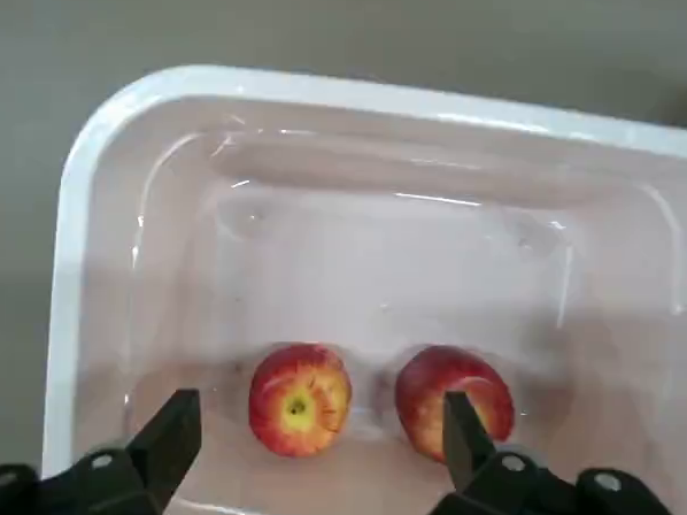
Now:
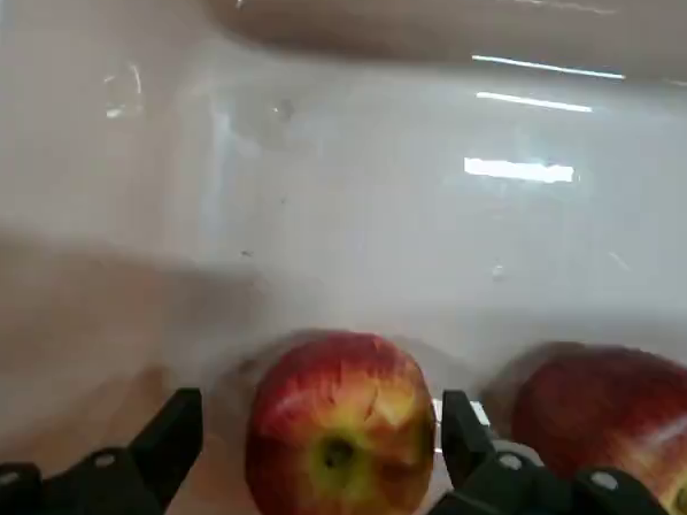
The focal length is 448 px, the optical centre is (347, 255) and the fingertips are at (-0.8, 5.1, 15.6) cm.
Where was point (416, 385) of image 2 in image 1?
[336, 370]
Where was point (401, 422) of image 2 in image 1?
[328, 388]
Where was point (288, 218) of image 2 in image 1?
[263, 276]
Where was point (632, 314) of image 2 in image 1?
[461, 326]
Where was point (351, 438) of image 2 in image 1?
[303, 398]
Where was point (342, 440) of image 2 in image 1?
[299, 400]
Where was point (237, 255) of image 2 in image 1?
[234, 298]
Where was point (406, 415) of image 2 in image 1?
[331, 384]
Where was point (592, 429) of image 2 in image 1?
[421, 389]
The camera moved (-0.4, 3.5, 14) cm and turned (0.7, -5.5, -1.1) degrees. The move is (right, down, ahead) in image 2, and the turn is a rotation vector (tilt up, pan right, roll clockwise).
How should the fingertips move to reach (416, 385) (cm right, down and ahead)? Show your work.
Same point in image 1: (336, 370)
Lens distortion: small
Without the rotation = (336, 370) rotated by (-0.7, 5.5, 1.1) degrees = (377, 376)
Disparity in x = 377 - 416 = -39 px
Pixels from centre = 377 - 347 = 30 px
Depth = (focal length × move right - pixels from centre × move ahead) / disparity = (448 × (-0.4) - 30 × 14) / (-39) = (-179.2 - 420) / (-39) = -599.2 / (-39) = 15.4 cm
Right of the camera = (x - centre x) × depth / focal length = (416 - 347) × 15.4 / 448 = 2.4 cm
Down from the camera = (y - centre y) × depth / focal length = (385 - 255) × 15.4 / 448 = 4.5 cm
Offset = (right, down, depth) - fingertips = (2.4, 4.5, 15.4) - (-0.8, 5.1, 15.6) = (3.2, -0.6, -0.2) cm
Is that point where the fingertips would close? maybe
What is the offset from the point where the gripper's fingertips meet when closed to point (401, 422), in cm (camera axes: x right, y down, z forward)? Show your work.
Same point in image 1: (328, 388)
Lens distortion: small
Without the rotation = (328, 388) rotated by (-0.7, 5.5, 1.1) degrees = (368, 394)
Disparity in x = 368 - 401 = -33 px
Pixels from centre = 368 - 347 = 21 px
Depth = (focal length × move right - pixels from centre × move ahead) / disparity = (448 × (-0.4) - 21 × 14) / (-33) = (-179.2 - 294) / (-33) = -473.2 / (-33) = 14.3 cm
Right of the camera = (x - centre x) × depth / focal length = (401 - 347) × 14.3 / 448 = 1.7 cm
Down from the camera = (y - centre y) × depth / focal length = (422 - 255) × 14.3 / 448 = 5.3 cm
Offset = (right, down, depth) - fingertips = (1.7, 5.3, 14.3) - (-0.8, 5.1, 15.6) = (2.5, 0.2, -1.3) cm
Is that point where the fingertips would close? maybe
